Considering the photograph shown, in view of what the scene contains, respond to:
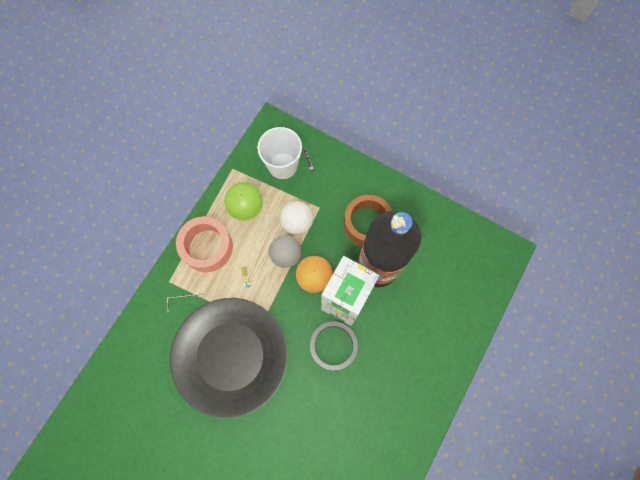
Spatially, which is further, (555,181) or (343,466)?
(555,181)

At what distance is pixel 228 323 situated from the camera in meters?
1.004

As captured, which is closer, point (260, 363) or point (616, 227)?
point (260, 363)

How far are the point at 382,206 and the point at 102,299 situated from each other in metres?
1.069

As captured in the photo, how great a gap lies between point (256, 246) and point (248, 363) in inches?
9.44

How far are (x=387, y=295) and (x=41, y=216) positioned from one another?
1304 mm

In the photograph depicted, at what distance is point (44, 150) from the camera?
5.818 feet

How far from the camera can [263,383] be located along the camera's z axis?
96.7 centimetres

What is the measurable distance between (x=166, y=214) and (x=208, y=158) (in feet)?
0.810

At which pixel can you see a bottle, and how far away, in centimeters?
(390,245), 77.9 centimeters

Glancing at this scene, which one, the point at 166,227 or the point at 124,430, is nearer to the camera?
the point at 124,430

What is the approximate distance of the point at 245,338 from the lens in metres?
0.996

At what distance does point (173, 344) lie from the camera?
97.9cm

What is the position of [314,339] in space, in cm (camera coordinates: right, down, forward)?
(-1.1, 19.5, 97.7)

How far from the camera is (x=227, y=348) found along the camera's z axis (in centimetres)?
99.1

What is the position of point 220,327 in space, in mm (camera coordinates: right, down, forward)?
(-200, 176, 1002)

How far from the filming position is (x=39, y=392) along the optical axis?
155.5 cm

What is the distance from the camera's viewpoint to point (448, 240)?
3.465ft
